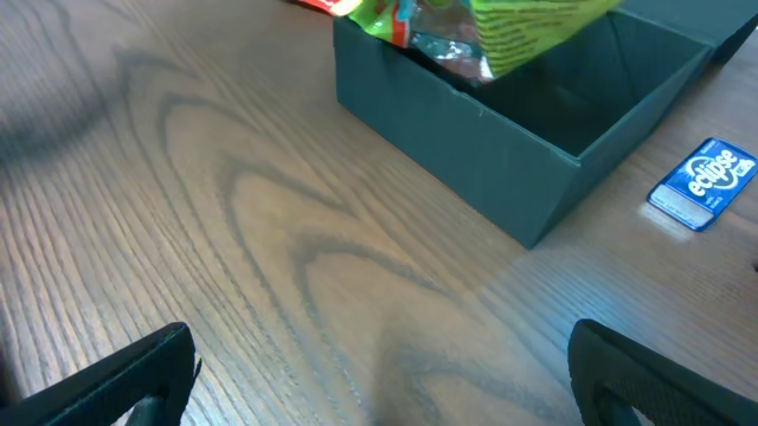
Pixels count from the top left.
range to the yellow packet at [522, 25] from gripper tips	16.3 centimetres
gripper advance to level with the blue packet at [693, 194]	16.6 centimetres
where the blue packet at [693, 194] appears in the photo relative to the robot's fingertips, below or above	above
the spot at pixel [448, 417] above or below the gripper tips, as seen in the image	below
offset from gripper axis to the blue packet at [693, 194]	21.2 centimetres right; 2.5 centimetres down
